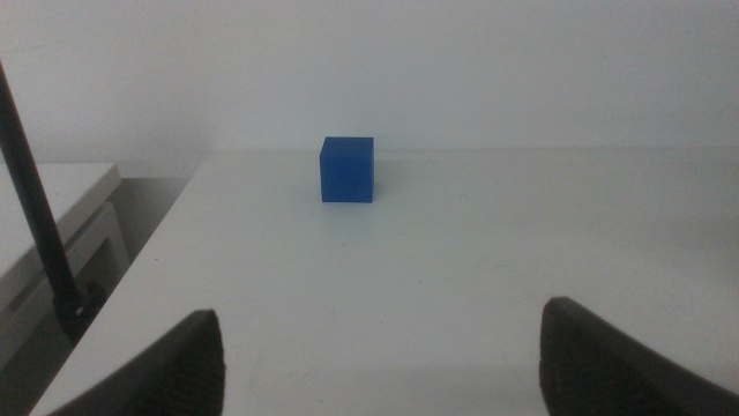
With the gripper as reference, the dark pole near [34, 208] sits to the left.
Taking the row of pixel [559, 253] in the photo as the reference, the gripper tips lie below it.
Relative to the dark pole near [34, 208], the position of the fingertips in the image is lower.
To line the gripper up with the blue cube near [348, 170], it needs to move 2.4 cm to the left.
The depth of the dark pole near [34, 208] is 41.3 cm.
